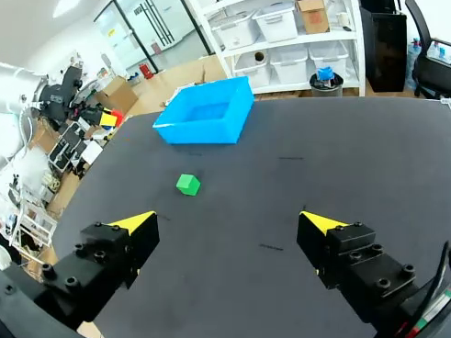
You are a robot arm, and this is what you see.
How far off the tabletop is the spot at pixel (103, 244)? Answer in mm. 230 mm
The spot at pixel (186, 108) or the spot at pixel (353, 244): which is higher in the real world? the spot at pixel (353, 244)
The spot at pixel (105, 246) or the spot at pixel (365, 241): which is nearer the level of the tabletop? the spot at pixel (365, 241)
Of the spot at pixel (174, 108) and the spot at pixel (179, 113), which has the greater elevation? the spot at pixel (174, 108)
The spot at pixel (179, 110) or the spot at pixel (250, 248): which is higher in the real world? the spot at pixel (179, 110)
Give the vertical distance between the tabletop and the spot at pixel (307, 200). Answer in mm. 0 mm
